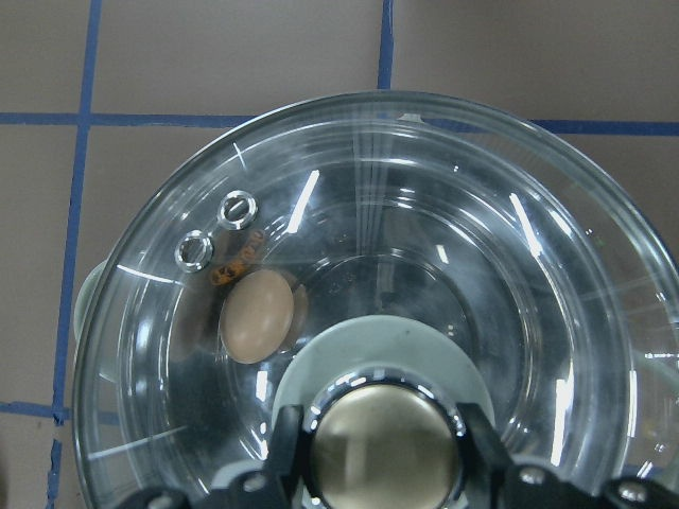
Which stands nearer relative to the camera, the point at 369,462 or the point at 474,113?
the point at 369,462

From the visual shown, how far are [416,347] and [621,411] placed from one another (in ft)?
0.39

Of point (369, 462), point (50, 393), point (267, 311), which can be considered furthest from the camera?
point (50, 393)

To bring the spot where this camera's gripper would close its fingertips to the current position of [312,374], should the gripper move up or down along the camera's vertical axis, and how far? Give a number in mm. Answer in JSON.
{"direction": "up", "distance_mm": 19}

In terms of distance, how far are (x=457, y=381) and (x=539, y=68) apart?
28.5cm

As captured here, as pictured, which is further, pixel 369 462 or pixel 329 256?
pixel 329 256

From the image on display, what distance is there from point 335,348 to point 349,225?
4.79 inches

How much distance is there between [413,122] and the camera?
21.4 centimetres

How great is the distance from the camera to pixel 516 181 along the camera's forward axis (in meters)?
0.22

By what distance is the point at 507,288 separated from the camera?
260 mm

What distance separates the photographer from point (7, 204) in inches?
16.09

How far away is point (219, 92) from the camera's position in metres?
0.39

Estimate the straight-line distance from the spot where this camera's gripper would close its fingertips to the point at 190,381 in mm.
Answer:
122

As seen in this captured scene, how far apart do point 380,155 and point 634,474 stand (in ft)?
0.58

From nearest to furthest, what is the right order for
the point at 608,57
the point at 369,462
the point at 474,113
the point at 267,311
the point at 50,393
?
the point at 369,462 → the point at 474,113 → the point at 267,311 → the point at 608,57 → the point at 50,393

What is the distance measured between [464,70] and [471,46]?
19mm

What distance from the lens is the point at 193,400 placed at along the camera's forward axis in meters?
0.24

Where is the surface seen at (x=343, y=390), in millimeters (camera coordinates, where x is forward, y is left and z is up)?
(138, 0, -38)

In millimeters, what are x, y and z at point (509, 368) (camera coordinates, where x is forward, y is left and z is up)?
(272, -93, -63)

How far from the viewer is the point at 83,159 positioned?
0.40 meters

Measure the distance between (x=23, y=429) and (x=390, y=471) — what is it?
384 mm

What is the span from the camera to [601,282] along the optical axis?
213mm

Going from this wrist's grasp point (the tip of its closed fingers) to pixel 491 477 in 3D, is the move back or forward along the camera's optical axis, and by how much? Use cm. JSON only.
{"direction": "back", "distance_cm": 4.2}

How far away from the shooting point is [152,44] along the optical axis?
40.0cm

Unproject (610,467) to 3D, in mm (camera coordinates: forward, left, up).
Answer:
(212, -116, -92)

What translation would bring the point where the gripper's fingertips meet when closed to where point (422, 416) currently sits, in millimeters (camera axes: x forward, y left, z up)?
(-28, -10, 14)

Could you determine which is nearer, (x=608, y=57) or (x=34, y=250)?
(x=608, y=57)
